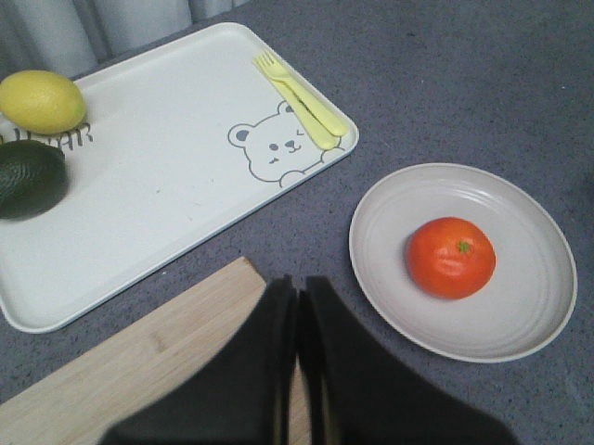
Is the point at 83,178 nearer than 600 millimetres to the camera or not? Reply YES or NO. YES.
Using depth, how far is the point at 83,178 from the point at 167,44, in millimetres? 208 millimetres.
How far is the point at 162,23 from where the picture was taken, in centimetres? 58.7 centimetres.
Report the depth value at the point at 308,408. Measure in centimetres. 10.3 centimetres.
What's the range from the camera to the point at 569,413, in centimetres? 36.1 centimetres.
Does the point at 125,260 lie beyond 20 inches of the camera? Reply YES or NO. NO.
